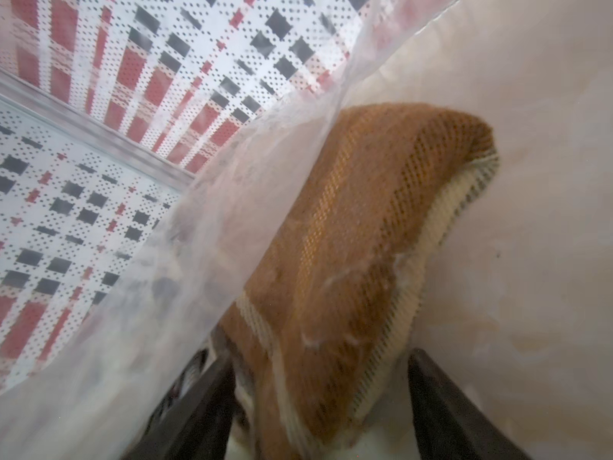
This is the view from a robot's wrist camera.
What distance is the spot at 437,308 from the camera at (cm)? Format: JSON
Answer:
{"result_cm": 10.8}
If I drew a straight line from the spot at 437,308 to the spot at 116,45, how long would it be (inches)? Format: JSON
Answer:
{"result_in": 17.8}
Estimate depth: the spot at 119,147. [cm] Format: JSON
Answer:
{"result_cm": 48.3}
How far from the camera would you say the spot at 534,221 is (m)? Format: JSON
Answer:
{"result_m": 0.095}
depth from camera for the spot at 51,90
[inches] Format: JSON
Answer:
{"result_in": 16.5}
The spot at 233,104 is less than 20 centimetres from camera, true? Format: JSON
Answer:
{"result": false}
